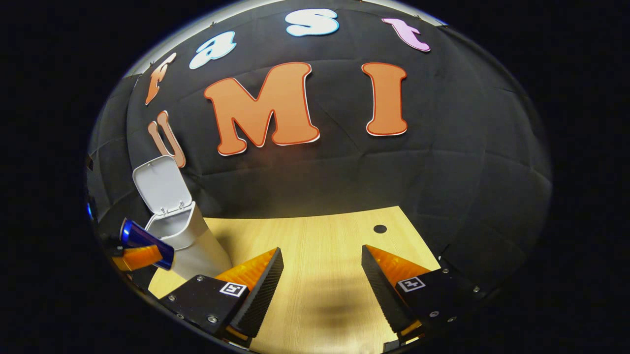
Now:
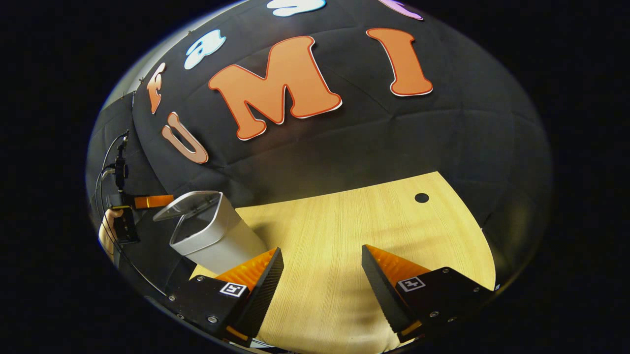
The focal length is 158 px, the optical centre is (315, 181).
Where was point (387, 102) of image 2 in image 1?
[360, 140]
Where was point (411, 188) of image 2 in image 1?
[371, 219]
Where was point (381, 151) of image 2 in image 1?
[347, 183]
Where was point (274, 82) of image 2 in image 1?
[263, 105]
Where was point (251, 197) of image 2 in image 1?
[219, 210]
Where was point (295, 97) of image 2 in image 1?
[278, 123]
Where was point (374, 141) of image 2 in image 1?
[342, 174]
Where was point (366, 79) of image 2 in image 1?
[347, 116]
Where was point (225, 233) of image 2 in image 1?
[195, 240]
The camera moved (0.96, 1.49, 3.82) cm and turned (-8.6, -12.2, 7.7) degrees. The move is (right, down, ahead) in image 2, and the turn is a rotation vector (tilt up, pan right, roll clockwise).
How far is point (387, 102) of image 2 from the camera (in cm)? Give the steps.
Match in image 1: (360, 140)
Lens distortion: too large to triangulate
Estimated depth ≈ 35.8 cm
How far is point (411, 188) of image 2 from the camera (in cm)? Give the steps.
Match in image 1: (371, 219)
Lens distortion: too large to triangulate
Estimated depth ≈ 48.1 cm
